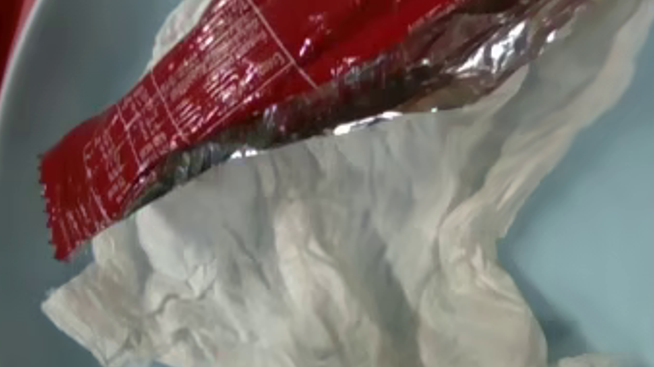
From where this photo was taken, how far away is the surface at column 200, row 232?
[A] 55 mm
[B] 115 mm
[B] 115 mm
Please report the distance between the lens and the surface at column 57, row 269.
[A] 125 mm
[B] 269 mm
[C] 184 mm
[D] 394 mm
[A] 125 mm
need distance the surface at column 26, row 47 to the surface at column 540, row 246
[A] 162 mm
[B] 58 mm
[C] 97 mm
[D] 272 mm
[C] 97 mm
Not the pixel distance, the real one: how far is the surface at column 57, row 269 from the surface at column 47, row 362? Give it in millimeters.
17 mm
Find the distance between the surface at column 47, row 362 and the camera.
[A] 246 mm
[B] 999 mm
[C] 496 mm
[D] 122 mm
[D] 122 mm
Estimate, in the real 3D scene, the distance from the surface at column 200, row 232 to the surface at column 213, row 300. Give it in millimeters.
13 mm
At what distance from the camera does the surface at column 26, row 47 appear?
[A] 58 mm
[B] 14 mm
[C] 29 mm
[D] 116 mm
[D] 116 mm
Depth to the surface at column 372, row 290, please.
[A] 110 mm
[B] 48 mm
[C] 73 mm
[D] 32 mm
[A] 110 mm
